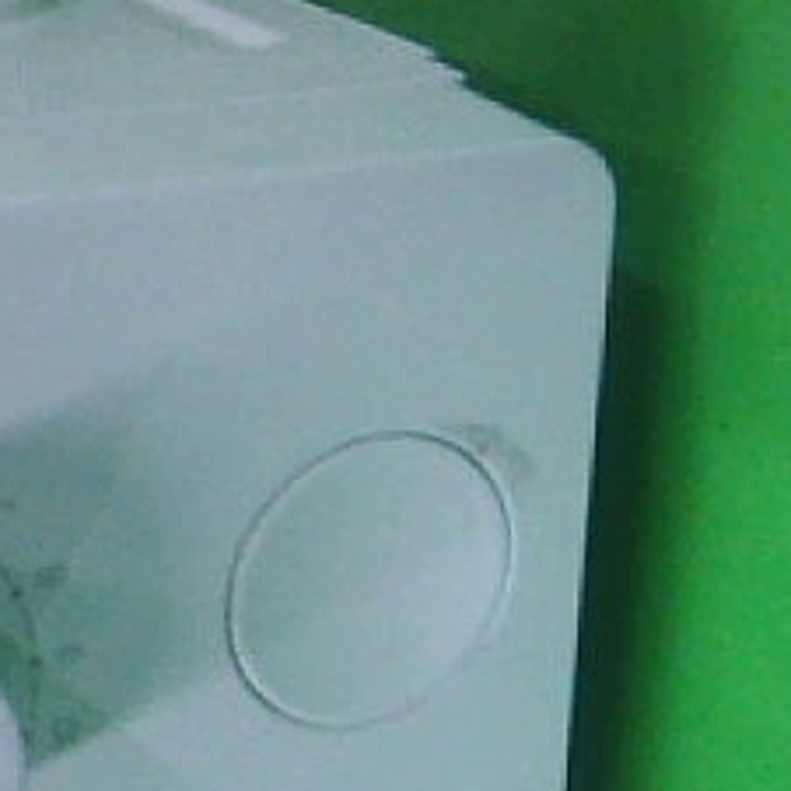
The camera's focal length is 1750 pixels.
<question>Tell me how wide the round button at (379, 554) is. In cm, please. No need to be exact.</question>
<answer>3</answer>
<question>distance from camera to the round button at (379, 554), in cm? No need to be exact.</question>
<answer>19</answer>
